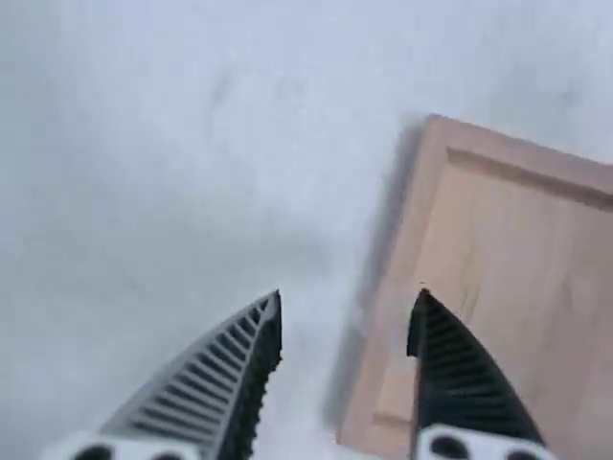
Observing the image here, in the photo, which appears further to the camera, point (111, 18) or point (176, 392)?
point (111, 18)

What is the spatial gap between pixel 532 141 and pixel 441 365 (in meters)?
0.098

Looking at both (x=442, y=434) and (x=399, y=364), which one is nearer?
(x=442, y=434)

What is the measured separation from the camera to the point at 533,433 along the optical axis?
0.077 meters

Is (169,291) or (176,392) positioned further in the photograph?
(169,291)

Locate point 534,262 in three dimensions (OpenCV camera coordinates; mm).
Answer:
(80, 11, 152)

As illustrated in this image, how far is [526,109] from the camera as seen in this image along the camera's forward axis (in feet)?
0.501

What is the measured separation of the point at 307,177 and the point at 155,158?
53mm

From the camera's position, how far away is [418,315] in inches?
4.41

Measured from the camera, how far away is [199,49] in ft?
0.495

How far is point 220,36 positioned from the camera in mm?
151

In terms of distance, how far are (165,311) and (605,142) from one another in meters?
0.166

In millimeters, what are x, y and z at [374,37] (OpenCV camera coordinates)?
(24, -68, 152)

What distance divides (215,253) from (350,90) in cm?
7.4

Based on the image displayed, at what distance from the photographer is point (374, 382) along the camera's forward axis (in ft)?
0.479

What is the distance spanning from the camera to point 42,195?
14.9cm

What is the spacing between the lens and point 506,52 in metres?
0.153

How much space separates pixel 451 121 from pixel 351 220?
1.93 inches

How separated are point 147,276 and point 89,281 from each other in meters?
0.020

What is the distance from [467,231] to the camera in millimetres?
152

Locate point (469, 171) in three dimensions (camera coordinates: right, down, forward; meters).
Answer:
(0.057, -0.021, 0.152)
